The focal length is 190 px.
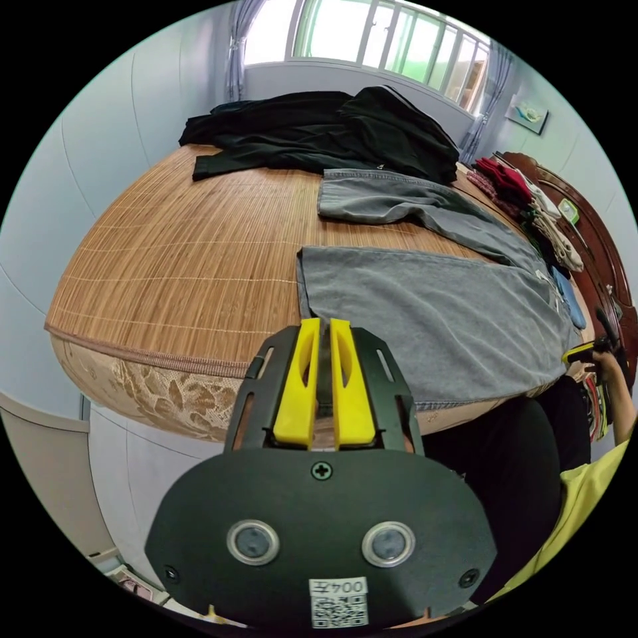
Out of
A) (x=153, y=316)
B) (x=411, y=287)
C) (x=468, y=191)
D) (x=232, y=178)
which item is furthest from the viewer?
(x=468, y=191)

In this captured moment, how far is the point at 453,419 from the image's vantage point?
0.275m

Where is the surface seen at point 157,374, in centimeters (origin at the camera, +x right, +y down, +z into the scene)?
(-23.3, 7.2, 19.9)

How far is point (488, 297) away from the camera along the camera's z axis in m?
0.333

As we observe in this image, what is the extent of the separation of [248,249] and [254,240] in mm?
25

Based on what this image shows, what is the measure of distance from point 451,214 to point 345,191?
401 millimetres

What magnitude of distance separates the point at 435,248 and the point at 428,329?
0.246 m

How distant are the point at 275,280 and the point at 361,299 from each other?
0.444 feet

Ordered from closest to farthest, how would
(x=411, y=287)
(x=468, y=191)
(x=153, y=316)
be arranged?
(x=153, y=316) → (x=411, y=287) → (x=468, y=191)

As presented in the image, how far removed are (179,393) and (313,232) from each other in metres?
0.359

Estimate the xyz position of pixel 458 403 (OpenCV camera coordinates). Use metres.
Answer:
(0.213, 0.123, 0.231)

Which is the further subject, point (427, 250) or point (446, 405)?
point (427, 250)

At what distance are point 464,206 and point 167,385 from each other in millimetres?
981

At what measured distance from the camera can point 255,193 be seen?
39.5cm

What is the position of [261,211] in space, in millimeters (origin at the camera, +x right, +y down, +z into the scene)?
(-134, -247, 360)

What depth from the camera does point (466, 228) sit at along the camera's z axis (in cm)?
48.1

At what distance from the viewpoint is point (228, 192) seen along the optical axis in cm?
38.9

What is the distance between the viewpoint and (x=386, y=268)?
1.021 feet

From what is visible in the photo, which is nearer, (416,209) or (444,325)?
(444,325)

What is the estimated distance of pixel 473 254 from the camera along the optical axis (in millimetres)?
420

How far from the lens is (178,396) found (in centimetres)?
20.7

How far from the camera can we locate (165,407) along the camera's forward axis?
21.1 centimetres

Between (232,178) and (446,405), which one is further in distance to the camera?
(232,178)
